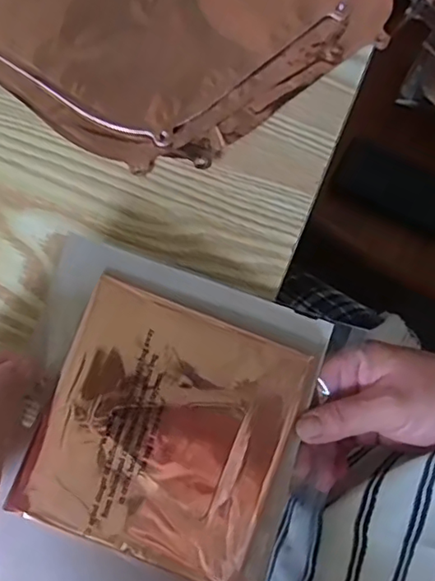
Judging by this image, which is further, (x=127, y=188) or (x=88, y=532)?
(x=127, y=188)

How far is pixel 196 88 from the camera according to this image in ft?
1.270

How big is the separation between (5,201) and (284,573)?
29.1cm

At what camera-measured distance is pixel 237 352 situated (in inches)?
12.72

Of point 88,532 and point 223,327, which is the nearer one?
point 88,532

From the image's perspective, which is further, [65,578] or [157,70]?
[157,70]

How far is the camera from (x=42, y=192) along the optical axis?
1.183ft

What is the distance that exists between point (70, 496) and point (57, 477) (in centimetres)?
1.2

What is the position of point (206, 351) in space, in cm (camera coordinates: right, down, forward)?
(-0.7, 3.6, 31.9)

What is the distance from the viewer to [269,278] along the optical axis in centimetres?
35.5

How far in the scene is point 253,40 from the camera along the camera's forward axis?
1.316 feet

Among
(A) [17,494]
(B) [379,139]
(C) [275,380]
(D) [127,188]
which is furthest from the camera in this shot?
(B) [379,139]

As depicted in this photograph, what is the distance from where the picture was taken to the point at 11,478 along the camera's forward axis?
28.5 cm

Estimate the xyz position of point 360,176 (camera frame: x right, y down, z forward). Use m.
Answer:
(0.177, -0.139, 0.752)

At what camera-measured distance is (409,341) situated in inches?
22.81

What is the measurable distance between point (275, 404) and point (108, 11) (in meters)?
0.284

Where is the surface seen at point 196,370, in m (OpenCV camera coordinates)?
(-0.013, 0.046, 0.316)

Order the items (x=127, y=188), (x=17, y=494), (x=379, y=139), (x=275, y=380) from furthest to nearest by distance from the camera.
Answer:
(x=379, y=139) → (x=127, y=188) → (x=275, y=380) → (x=17, y=494)

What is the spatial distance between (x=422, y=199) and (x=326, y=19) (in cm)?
39.9

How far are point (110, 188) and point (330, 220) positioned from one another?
43.7 cm

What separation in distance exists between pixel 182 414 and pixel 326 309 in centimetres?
29.4

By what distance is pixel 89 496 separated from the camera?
0.289 metres

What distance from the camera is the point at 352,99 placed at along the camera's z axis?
1.315 ft
